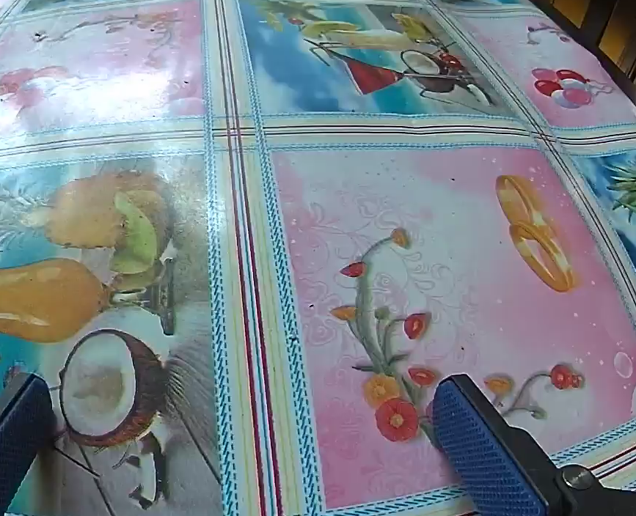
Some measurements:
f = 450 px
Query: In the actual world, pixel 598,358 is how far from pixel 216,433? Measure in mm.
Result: approx 127mm
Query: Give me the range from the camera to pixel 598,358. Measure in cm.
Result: Maybe 13.3cm.
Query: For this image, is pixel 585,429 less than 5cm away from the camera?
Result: no
